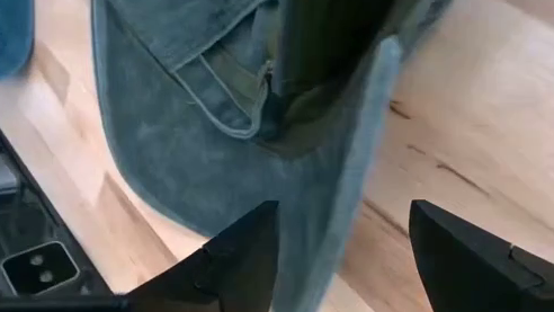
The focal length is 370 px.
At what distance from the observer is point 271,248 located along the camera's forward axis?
0.306ft

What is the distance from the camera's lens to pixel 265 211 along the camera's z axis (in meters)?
0.097

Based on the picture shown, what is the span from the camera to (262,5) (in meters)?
0.167

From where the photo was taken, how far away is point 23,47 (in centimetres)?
32.9

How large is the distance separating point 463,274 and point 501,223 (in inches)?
2.51

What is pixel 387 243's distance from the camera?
150 mm

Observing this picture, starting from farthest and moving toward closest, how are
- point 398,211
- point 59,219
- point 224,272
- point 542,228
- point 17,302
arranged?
point 59,219 → point 398,211 → point 542,228 → point 224,272 → point 17,302

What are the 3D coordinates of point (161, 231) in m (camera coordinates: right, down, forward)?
(-0.077, 0.051, 0.256)

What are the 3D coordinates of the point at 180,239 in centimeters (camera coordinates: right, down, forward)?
(-6.1, 5.4, 24.4)

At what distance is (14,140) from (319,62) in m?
0.377

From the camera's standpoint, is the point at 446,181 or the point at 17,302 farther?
the point at 446,181

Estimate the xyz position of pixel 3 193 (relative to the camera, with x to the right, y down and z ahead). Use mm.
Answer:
(-261, 35, 379)

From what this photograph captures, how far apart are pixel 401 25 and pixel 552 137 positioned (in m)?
0.061

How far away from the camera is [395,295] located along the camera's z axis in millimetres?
152

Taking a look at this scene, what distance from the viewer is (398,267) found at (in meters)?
0.149

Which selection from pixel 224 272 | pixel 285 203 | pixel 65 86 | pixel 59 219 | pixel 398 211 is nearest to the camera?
pixel 224 272

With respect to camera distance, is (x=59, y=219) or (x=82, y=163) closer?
(x=82, y=163)

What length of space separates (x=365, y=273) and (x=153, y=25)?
165 mm

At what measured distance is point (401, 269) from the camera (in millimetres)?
149

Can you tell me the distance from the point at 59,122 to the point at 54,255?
0.110 meters

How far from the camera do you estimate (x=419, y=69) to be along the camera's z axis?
0.131 meters

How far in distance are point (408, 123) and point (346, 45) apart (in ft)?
0.125

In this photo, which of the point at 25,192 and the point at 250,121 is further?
the point at 25,192
